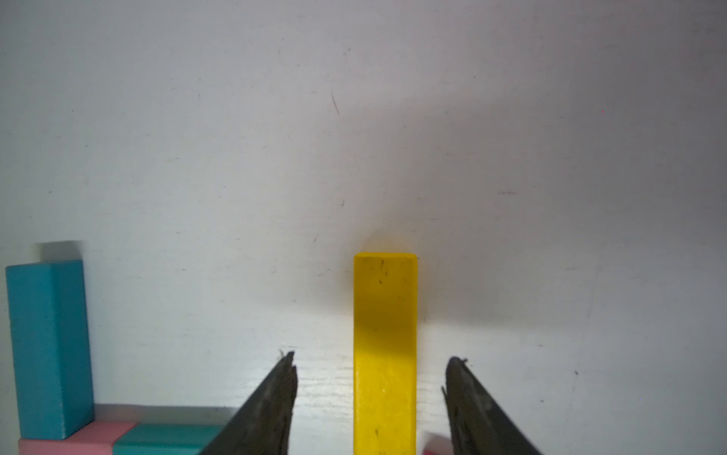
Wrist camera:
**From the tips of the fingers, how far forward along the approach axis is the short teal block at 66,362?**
2.9 cm

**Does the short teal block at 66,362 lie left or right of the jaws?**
left

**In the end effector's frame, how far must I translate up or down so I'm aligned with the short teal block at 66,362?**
3.4 cm down

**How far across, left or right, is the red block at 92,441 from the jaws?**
14.7 cm left

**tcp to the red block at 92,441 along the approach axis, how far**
0.9 cm

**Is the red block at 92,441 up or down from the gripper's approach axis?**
down

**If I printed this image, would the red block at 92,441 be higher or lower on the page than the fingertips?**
lower

